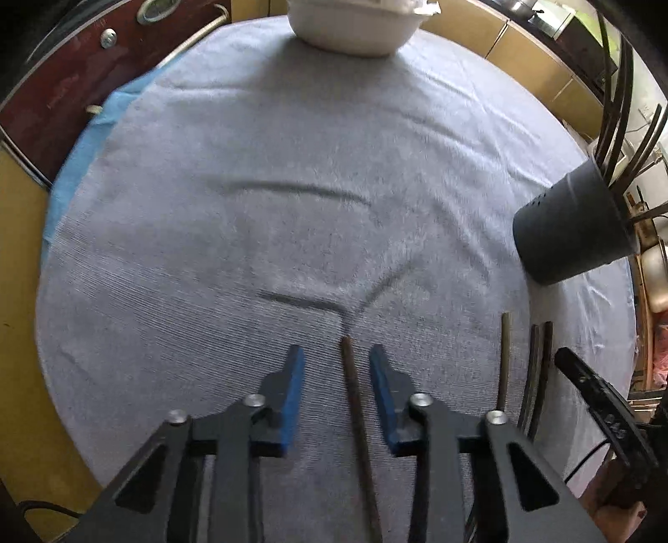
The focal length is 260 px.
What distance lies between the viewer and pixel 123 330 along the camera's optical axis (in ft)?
0.38

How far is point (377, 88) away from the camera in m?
0.19

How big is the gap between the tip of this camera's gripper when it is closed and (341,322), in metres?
0.02

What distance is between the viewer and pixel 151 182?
0.449 ft

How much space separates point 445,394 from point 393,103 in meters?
0.24

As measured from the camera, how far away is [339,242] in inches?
5.81

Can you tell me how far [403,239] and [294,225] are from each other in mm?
67

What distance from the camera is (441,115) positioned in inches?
7.77

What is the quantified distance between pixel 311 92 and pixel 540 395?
12.80 inches

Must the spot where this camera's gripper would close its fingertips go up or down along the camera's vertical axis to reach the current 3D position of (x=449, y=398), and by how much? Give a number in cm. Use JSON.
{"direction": "down", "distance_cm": 3.4}

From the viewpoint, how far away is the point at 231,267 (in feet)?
0.44

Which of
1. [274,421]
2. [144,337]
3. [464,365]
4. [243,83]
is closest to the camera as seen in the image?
[274,421]

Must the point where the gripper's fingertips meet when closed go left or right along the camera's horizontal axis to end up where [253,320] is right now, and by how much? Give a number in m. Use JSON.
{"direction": "left", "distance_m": 0.042}

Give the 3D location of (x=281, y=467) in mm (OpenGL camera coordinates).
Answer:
(-29, -99, -114)

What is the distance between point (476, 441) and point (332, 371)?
8.3 centimetres

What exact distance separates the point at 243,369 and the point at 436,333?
11.2 centimetres

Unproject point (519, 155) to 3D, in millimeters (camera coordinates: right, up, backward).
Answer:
(217, 153, -211)

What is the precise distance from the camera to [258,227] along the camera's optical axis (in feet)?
0.47

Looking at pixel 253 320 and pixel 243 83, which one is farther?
pixel 243 83

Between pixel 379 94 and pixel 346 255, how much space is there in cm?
17.3

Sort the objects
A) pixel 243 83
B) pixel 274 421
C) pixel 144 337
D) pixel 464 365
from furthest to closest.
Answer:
1. pixel 243 83
2. pixel 464 365
3. pixel 144 337
4. pixel 274 421

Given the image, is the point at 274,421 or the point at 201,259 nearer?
the point at 274,421

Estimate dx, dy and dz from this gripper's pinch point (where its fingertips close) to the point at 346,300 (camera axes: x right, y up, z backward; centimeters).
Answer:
(0.7, 2.7, -1.0)

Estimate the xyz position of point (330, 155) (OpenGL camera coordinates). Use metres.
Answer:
(-0.002, 0.091, -0.162)

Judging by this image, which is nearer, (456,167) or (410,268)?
(410,268)

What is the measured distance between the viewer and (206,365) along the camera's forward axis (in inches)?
4.75

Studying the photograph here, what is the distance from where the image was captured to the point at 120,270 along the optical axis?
0.398ft
